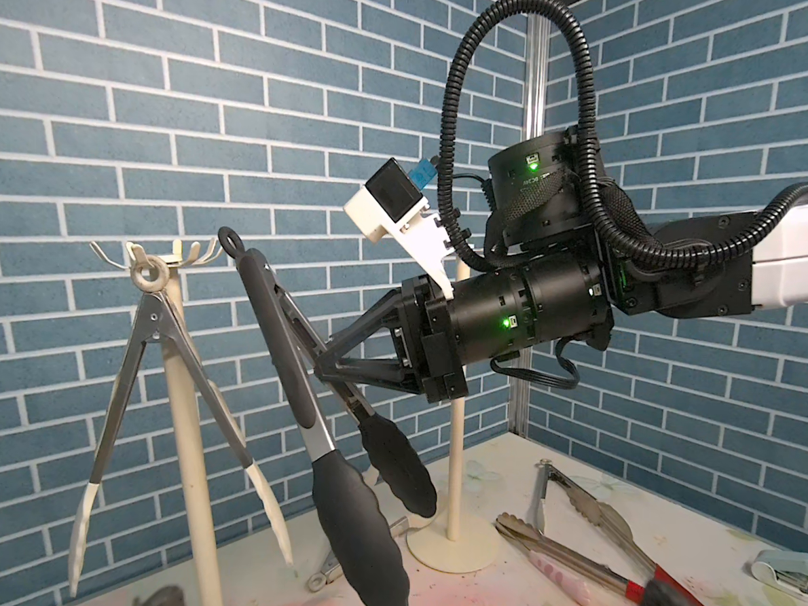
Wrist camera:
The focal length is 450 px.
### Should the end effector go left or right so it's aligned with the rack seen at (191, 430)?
left

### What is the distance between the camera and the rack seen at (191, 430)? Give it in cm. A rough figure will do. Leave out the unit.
35

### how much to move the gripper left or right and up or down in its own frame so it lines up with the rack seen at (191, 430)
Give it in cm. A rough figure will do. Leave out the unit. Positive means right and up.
[-17, -13]

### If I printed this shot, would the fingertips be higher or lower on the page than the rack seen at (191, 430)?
lower

